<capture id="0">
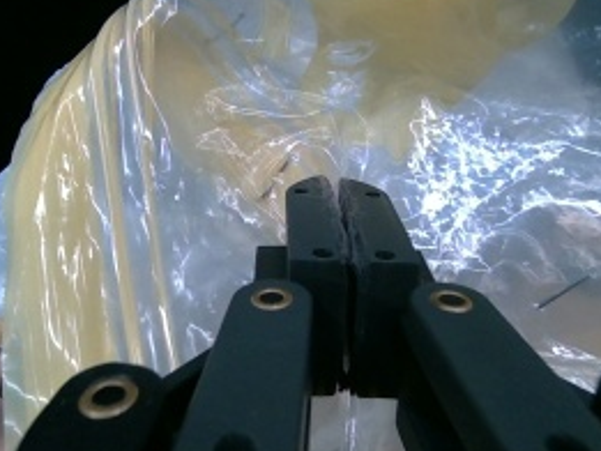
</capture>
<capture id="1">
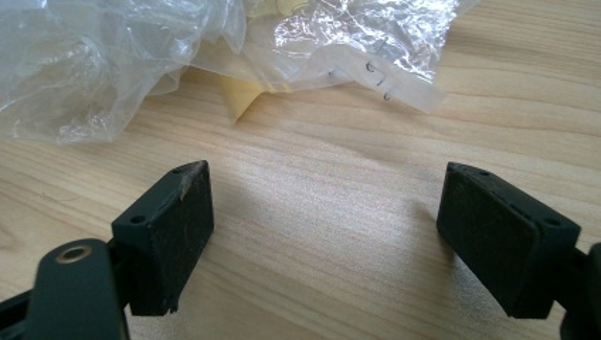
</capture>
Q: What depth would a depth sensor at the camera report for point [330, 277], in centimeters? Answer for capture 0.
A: 8.1 cm.
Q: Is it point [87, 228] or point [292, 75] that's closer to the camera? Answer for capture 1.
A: Point [87, 228].
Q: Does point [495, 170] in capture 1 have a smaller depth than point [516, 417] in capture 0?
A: No.
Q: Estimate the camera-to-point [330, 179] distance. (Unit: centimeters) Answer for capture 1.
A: 11.1 cm.
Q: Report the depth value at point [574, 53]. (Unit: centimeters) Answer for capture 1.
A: 14.2 cm.
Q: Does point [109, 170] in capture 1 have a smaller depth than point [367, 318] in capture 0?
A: No.
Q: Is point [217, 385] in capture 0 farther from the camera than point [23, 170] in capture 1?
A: No.
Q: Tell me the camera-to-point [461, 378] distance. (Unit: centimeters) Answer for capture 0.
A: 6.0 cm.
